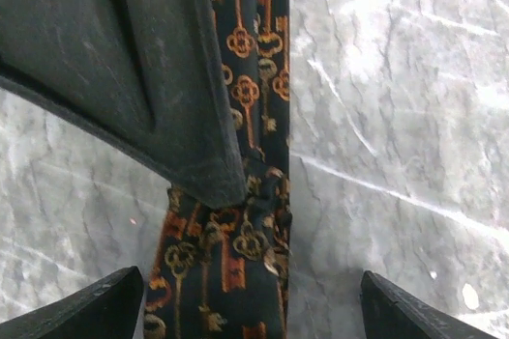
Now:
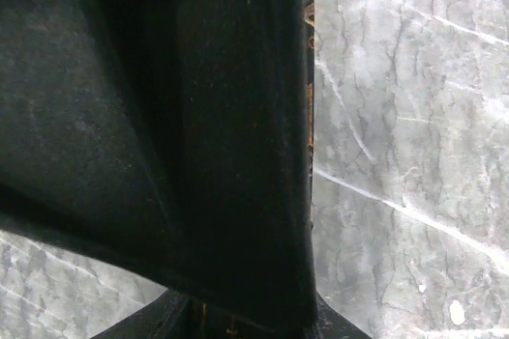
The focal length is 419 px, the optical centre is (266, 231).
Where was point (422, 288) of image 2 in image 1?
[433, 274]
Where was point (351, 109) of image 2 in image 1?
[349, 105]
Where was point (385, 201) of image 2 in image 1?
[390, 191]
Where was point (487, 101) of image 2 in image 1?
[480, 89]
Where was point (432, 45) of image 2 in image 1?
[422, 40]
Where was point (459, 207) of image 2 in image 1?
[462, 192]
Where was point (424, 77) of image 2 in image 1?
[417, 70]
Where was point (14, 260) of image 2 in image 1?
[26, 274]
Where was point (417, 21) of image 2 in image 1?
[406, 18]
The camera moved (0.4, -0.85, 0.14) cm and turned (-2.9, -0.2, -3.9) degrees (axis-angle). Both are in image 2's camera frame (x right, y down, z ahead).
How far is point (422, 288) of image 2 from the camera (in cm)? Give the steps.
Same point in image 1: (433, 274)
Lens distortion: small
Without the rotation = (433, 274) rotated by (2.9, 0.2, 3.9) degrees = (431, 264)
Parallax in y = 264 - 288 = -24 px
Pixels from centre = 264 - 231 = 33 px
Depth = (focal length * move down - pixels from centre * move ahead) / parallax = (419 * (-0.85) - 33 * 0.14) / (-24) = (-356.15 - 4.62) / (-24) = -360.77 / (-24) = 15.0 cm
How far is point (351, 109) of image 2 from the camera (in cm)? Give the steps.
Same point in image 1: (349, 105)
Lens distortion: small
Without the rotation = (349, 105) rotated by (2.9, 0.2, 3.9) degrees = (361, 88)
Parallax in y = 88 - 109 = -21 px
Pixels from centre = 88 - 231 = -143 px
Depth = (focal length * move down - pixels from centre * move ahead) / parallax = (419 * (-0.85) - (-143) * 0.14) / (-21) = (-356.15 - (-20.02)) / (-21) = -336.13 / (-21) = 16.0 cm
